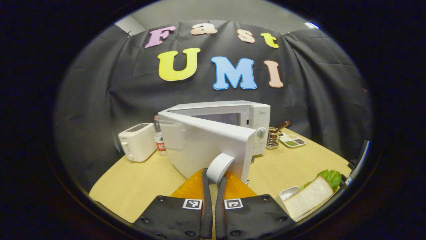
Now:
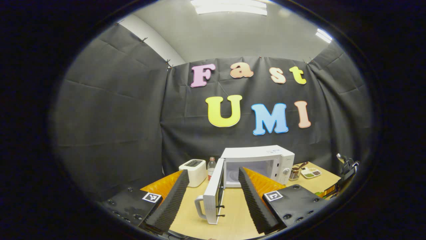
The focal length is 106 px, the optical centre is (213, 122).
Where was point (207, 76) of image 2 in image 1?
[165, 36]
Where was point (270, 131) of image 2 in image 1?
[234, 86]
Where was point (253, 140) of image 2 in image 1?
[213, 96]
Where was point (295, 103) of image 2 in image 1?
[265, 62]
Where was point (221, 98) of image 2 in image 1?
[175, 52]
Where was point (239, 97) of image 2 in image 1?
[197, 49]
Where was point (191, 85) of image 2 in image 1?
[146, 46]
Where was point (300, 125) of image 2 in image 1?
[271, 84]
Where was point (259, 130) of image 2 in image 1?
[220, 84]
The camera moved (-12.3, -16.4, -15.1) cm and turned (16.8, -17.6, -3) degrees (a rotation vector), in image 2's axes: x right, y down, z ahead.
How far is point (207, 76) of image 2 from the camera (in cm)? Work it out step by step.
In image 1: (165, 36)
Lens distortion: too large to triangulate
Depth by eye ≈ 110.5 cm
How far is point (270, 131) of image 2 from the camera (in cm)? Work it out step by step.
In image 1: (234, 86)
Lens distortion: too large to triangulate
Depth by eye ≈ 89.7 cm
